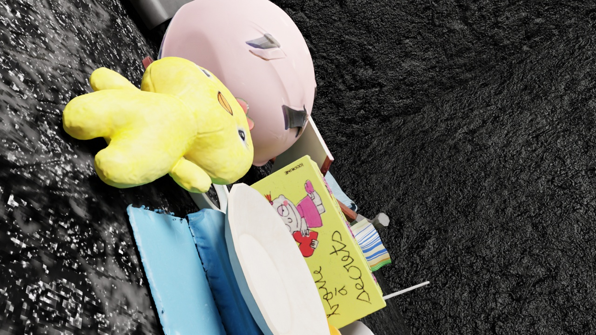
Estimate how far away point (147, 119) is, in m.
0.333
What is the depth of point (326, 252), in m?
0.547
